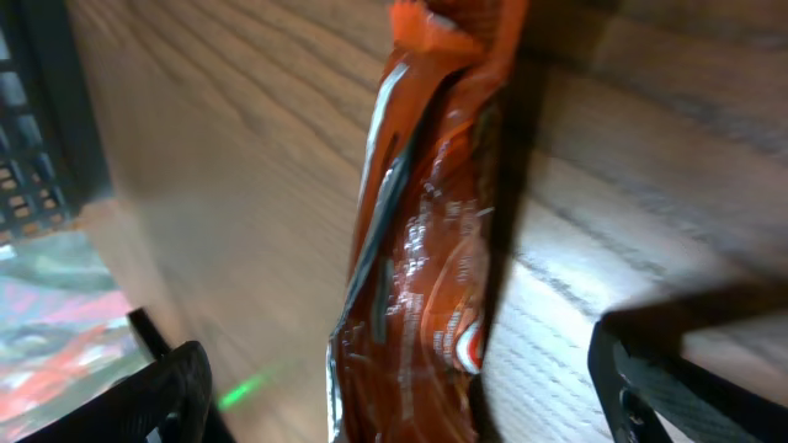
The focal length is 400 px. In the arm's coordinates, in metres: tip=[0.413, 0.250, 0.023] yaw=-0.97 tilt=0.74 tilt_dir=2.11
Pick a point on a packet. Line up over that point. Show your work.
Packet: at (406, 343)
Spot straight below the gripper: (424, 339)
Gap right in the image ~ -0.004 m
Gap up in the image ~ -0.002 m
Image right, in the arm's axes = (cos(yaw), sin(yaw)) = (cos(-0.97), sin(-0.97)) = (0.565, -0.825)
Image up, in the arm's axes = (-sin(yaw), cos(yaw)) = (0.825, 0.565)
Move = gap right * image right + gap up * image up = -0.004 * (0.565, -0.825) + (-0.002) * (0.825, 0.565) = (-0.004, 0.002) m
Goal = tip + move = (0.413, 0.250) + (-0.004, 0.002) = (0.409, 0.252) m
Distance to move = sqrt((-0.004)**2 + 0.002**2) = 0.004 m
Lined up already (within 0.02 m)? 0.004 < 0.02, so yes
